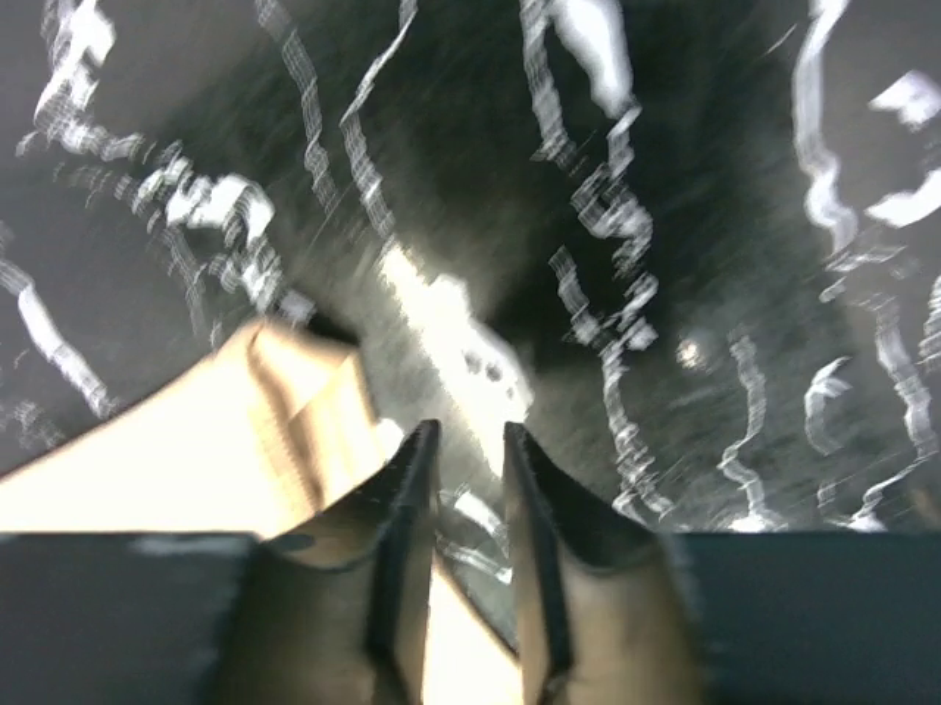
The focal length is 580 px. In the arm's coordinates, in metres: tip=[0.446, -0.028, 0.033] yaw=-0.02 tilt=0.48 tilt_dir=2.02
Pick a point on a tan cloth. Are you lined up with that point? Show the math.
Tan cloth: at (259, 436)
Where the gripper would land: (488, 392)
Gap right in the picture ≈ -0.071 m
Gap up in the picture ≈ -0.018 m
Picture right, in the arm's axes = (cos(yaw), sin(yaw)) = (cos(-0.02), sin(-0.02)) = (1.000, -0.020)
Picture up, in the arm's axes = (-sin(yaw), cos(yaw)) = (0.020, 1.000)
Move = gap right × picture right + gap up × picture up = -0.071 × (1.000, -0.020) + (-0.018) × (0.020, 1.000) = (-0.071, -0.017) m
Target = tip + move = (0.446, -0.028) + (-0.071, -0.017) = (0.375, -0.045) m
Distance to move = √((-0.071)² + (-0.017)²) = 0.073 m
Lined up (within 0.02 m)? 0.073 ≥ 0.02, so no
